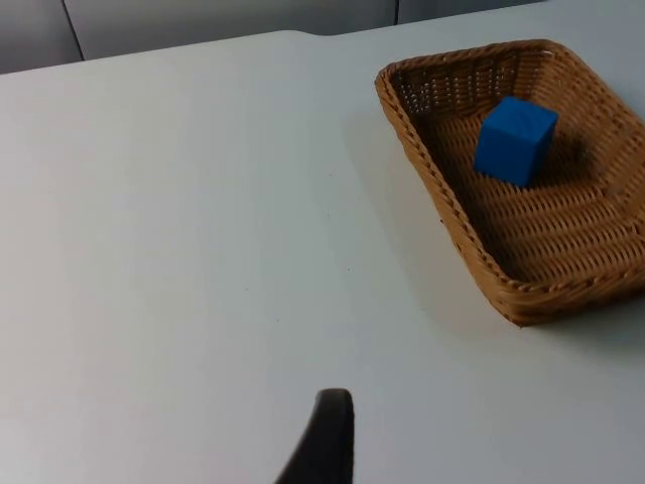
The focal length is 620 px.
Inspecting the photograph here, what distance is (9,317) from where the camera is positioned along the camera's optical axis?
0.50 m

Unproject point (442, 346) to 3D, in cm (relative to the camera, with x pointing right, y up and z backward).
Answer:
(8.7, -7.0, -46.4)

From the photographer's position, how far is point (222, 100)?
67.9cm

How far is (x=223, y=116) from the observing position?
2.163ft

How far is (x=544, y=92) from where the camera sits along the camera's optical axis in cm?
62.7

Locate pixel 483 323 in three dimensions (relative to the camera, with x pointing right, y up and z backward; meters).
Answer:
(0.120, -0.054, -0.476)

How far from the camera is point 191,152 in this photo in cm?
62.2

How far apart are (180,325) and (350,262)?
14.7 centimetres

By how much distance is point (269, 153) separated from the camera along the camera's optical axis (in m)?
0.62

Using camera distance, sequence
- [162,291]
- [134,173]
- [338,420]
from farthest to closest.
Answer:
[134,173] → [162,291] → [338,420]

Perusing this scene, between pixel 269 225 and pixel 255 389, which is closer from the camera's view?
pixel 255 389

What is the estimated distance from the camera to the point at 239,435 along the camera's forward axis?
42.3cm

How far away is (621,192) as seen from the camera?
0.54 meters

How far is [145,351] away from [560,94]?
45.2cm

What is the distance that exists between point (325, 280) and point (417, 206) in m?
0.12

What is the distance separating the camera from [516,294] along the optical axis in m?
0.42

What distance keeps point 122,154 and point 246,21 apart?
0.29m

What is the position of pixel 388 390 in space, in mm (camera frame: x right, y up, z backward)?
(44, -98, -441)

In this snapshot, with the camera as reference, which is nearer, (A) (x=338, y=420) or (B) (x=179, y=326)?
(A) (x=338, y=420)

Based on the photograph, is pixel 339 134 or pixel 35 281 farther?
pixel 339 134

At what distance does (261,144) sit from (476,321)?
28.5cm

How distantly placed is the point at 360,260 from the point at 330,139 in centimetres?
16.4

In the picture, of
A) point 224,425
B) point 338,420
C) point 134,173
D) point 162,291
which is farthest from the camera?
point 134,173
